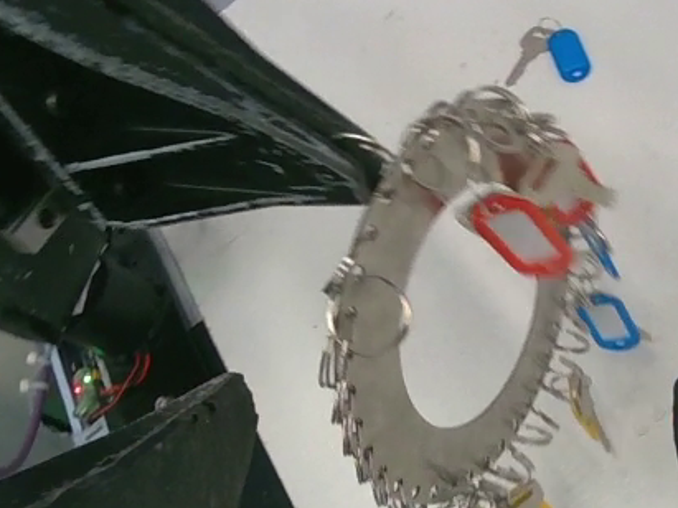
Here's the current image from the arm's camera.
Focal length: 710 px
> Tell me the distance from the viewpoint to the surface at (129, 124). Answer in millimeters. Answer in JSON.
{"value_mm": 195}
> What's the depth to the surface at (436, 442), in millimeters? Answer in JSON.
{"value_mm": 211}
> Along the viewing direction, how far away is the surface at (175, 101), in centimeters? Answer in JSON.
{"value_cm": 18.5}
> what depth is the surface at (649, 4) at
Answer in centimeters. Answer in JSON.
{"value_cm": 47.5}
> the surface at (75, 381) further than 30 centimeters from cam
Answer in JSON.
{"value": true}
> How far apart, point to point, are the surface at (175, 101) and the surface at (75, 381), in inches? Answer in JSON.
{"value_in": 17.4}
